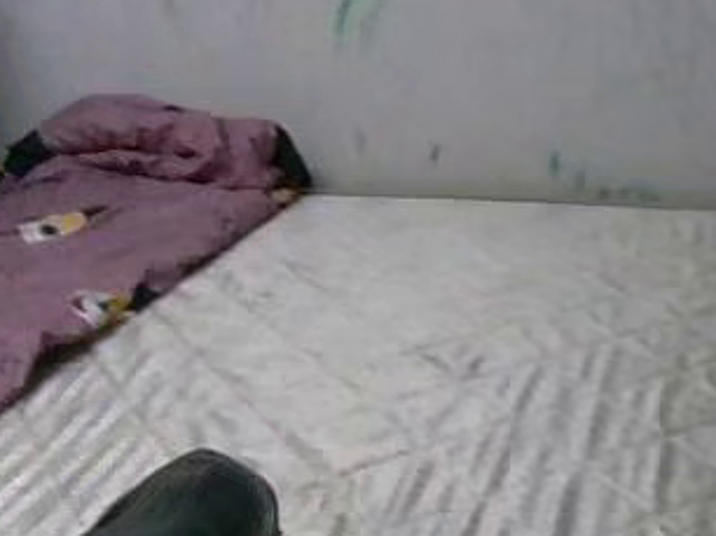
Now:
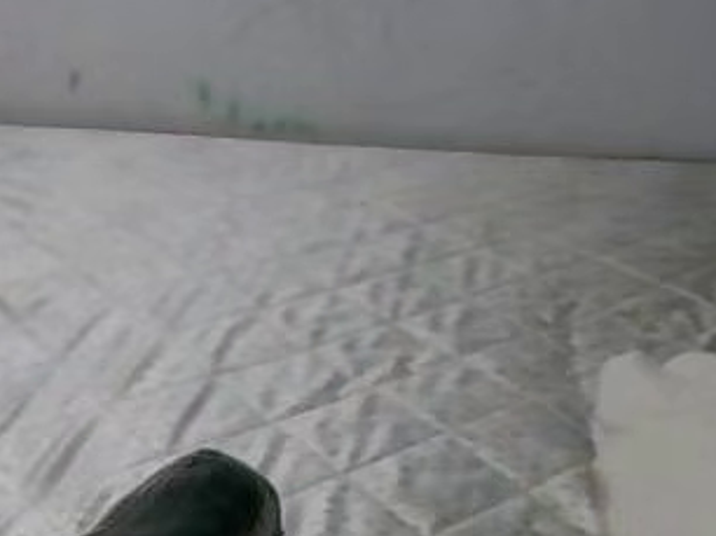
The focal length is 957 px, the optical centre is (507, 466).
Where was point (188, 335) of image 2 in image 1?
[625, 396]
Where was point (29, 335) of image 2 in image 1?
[478, 394]
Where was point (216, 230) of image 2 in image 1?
[605, 294]
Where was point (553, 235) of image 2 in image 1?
out of view
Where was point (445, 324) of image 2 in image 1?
out of view
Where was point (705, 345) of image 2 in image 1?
out of view
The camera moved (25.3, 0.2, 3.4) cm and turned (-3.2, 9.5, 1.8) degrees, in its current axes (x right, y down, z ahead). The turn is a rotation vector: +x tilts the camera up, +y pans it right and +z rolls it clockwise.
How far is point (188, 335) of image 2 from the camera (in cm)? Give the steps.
Match in image 1: (625, 396)
Lens distortion: small
With the camera's turn undone = (625, 396) rotated by (3.2, -9.5, -1.8) degrees = (463, 341)
Shift in x = 463 - 188 = 275 px
Pixels from centre = 463 - 507 = -44 px
Depth = (focal length * move right - pixels from centre * move ahead) / shift = (957 * 25.3 - (-44) * 3.4) / 275 = (24212.1 - (-149.6)) / 275 = 24361.7 / 275 = 88.6 cm
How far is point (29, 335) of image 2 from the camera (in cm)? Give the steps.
Match in image 1: (478, 394)
Lens distortion: small
With the camera's turn undone = (478, 394) rotated by (3.2, -9.5, -1.8) degrees = (313, 341)
Shift in x = 313 - 29 = 284 px
Pixels from centre = 313 - 507 = -194 px
Depth = (focal length * move right - pixels from centre * move ahead) / shift = (957 * 25.3 - (-194) * 3.4) / 284 = (24212.1 - (-659.6)) / 284 = 24871.7 / 284 = 87.6 cm
